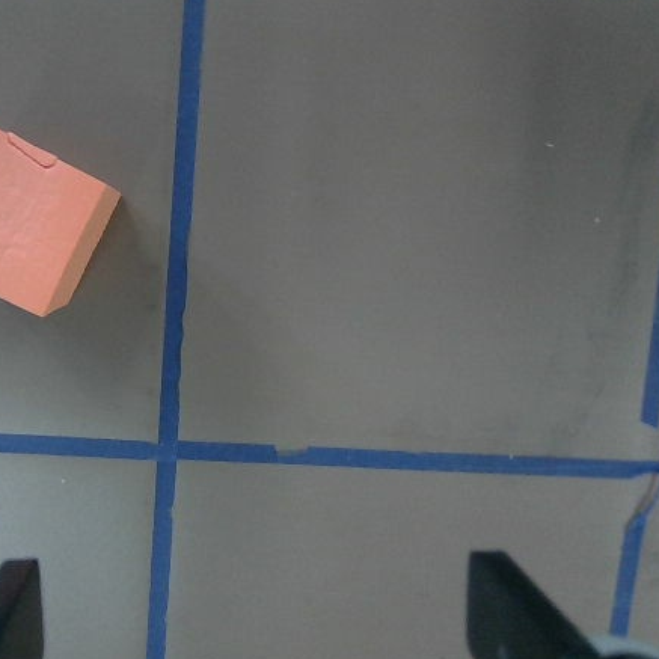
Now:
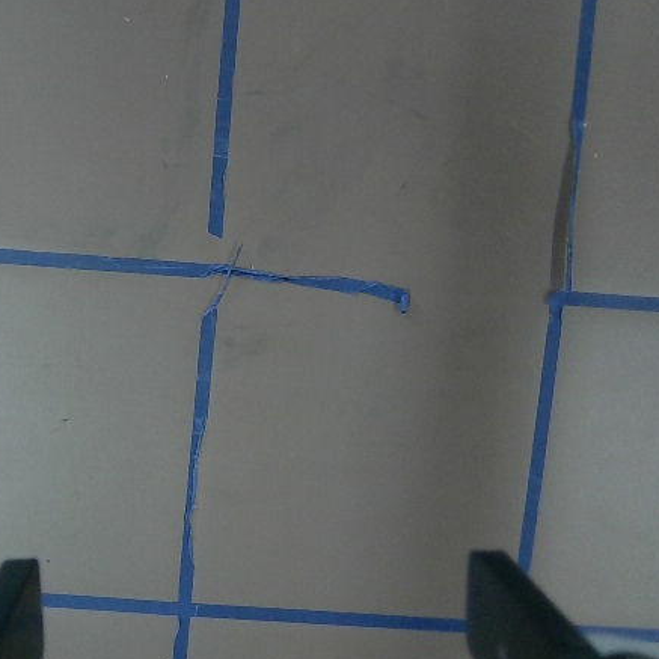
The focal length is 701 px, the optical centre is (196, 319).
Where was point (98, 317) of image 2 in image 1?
[491, 532]
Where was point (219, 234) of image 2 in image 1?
[654, 422]
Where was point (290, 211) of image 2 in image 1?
out of view
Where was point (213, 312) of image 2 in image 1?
[640, 524]
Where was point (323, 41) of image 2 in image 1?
out of view
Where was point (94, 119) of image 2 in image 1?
[498, 279]
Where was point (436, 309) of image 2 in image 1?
out of view
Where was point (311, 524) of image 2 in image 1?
out of view
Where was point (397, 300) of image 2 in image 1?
out of view
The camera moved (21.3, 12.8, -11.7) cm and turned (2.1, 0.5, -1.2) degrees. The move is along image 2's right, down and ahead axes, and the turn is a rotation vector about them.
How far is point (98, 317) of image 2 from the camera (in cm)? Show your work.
In image 1: (491, 532)
Lens distortion: small
Corrected for the turn = (491, 532) rotated by (-2.1, -0.5, 1.2) degrees = (483, 566)
Shift in x = 483 - 98 = 385 px
Pixels from centre = 483 - 196 = 287 px
Depth = (focal length · move right - pixels from centre · move ahead) / shift = (701 · 21.3 - 287 · (-11.7)) / 385 = (14931.3 - (-3357.9)) / 385 = 18289.2 / 385 = 47.5 cm
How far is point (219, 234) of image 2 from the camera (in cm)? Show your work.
In image 1: (654, 422)
Lens distortion: small
Corrected for the turn = (654, 422) rotated by (-2.1, -0.5, 1.2) degrees = (646, 457)
Shift in x = 646 - 219 = 427 px
Pixels from centre = 646 - 196 = 450 px
Depth = (focal length · move right - pixels from centre · move ahead) / shift = (701 · 21.3 - 450 · (-11.7)) / 427 = (14931.3 - (-5265)) / 427 = 20196.3 / 427 = 47.3 cm
